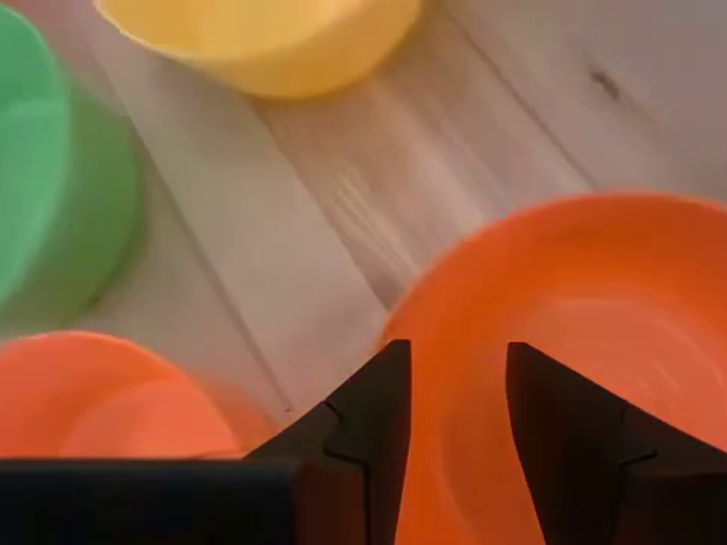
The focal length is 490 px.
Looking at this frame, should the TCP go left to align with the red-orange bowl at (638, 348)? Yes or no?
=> no
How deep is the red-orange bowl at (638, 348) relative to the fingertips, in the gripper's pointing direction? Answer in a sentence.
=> Along the gripper's pointing direction, the red-orange bowl at (638, 348) lies ahead of the fingertips by 2.7 centimeters.
